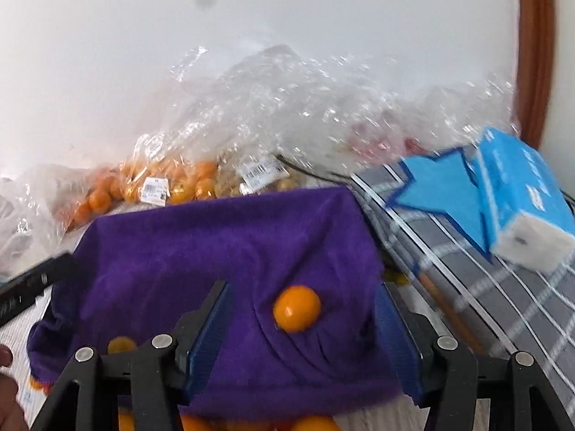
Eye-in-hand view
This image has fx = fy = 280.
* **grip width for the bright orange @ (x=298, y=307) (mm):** 32
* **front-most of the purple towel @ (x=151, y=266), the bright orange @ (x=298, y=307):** bright orange
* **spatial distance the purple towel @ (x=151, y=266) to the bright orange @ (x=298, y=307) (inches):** 7.1
